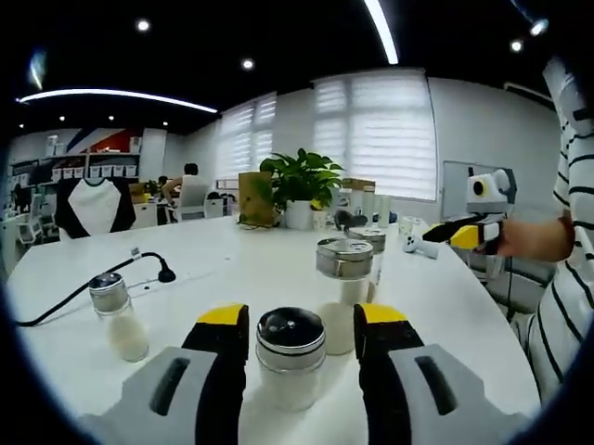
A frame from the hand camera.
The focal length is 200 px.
Please compare point (x=285, y=101) and point (x=174, y=327) and say which is nearer to the camera. Answer in a sentence.
=> Of point (x=285, y=101) and point (x=174, y=327), nearest the camera position is point (x=174, y=327).
Please compare point (x=419, y=221) and point (x=337, y=111) and say which is nearer to the camera. Answer in a sentence.
=> Of point (x=419, y=221) and point (x=337, y=111), nearest the camera position is point (x=419, y=221).
Please compare point (x=155, y=281) and point (x=183, y=187) and say which is nearer to the camera. Answer in a sentence.
=> Of point (x=155, y=281) and point (x=183, y=187), nearest the camera position is point (x=155, y=281).
Find the depth of point (x=309, y=126). Report lengths in m. Answer in a sentence.
=> From the look of it, point (x=309, y=126) is 2.63 meters from the camera.
